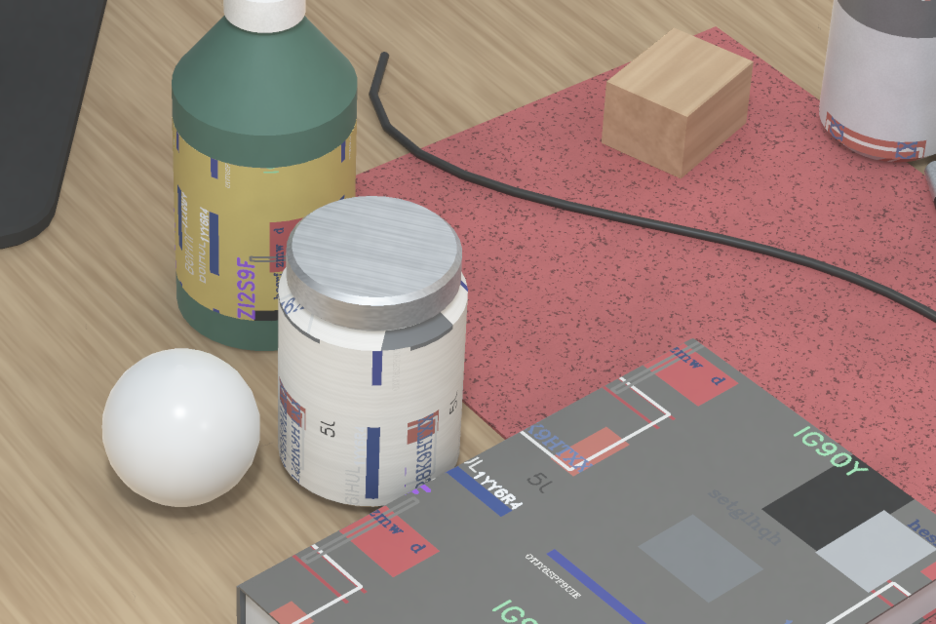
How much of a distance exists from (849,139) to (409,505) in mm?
304

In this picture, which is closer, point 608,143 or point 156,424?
point 156,424

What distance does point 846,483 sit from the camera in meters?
1.121

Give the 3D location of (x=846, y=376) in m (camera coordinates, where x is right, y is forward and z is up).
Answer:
(0.146, 1.199, -0.025)

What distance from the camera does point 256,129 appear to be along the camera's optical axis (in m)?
1.132

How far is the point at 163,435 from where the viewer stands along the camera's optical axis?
1092mm

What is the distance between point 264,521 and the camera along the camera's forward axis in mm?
1125

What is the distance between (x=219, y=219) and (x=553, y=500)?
0.551 ft

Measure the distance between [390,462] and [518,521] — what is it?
5.1cm

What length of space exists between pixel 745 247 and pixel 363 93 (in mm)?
188

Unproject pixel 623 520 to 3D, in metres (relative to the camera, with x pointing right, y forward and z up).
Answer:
(0.055, 1.101, -0.074)

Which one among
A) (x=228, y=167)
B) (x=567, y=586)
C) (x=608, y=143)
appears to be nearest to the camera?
(x=567, y=586)

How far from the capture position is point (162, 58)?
134.9 centimetres

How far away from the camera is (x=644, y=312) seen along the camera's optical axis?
1224mm

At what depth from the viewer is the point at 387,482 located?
111.8 centimetres

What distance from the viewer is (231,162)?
1.142 m

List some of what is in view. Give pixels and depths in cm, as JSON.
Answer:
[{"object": "ball", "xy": [180, 427], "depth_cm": 109.2}, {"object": "bottle", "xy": [254, 161], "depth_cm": 113.9}]
